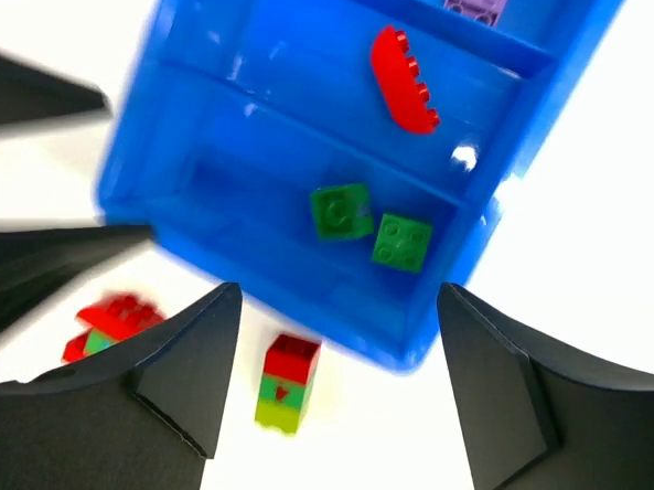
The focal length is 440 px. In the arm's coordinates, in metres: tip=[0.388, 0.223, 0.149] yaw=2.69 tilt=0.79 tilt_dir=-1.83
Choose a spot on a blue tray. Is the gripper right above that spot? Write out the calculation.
Blue tray: at (256, 108)
Where the gripper would land: (379, 248)
Offset right in the image: about -0.085 m
Offset up in the image: about 0.093 m
Image right, in the arm's axes = (cos(yaw), sin(yaw)) = (cos(2.69), sin(2.69)) = (-0.900, 0.436)
Image up, in the arm's axes = (-sin(yaw), cos(yaw)) = (-0.436, -0.900)
Move = offset right * image right + offset up * image up = -0.085 * (-0.900, 0.436) + 0.093 * (-0.436, -0.900) = (0.036, -0.121) m
New position = tip + move = (0.388, 0.223) + (0.036, -0.121) = (0.424, 0.102) m
Length of the move = sqrt(0.036^2 + (-0.121)^2) = 0.126 m
Lined up (within 0.02 m)? 0.126 >= 0.02, so no
